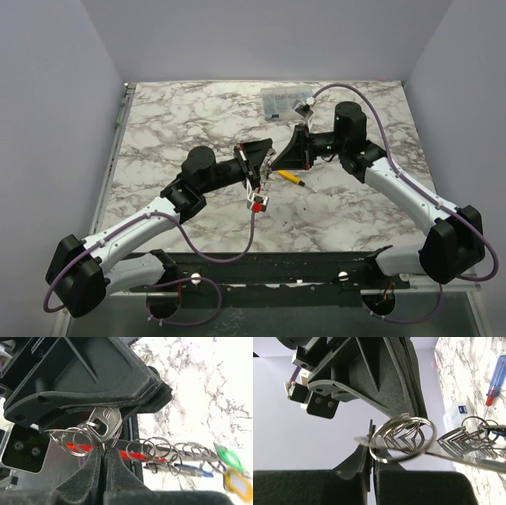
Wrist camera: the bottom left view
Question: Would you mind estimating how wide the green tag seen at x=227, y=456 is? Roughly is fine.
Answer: 1 inch

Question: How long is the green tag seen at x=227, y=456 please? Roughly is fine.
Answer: 3 inches

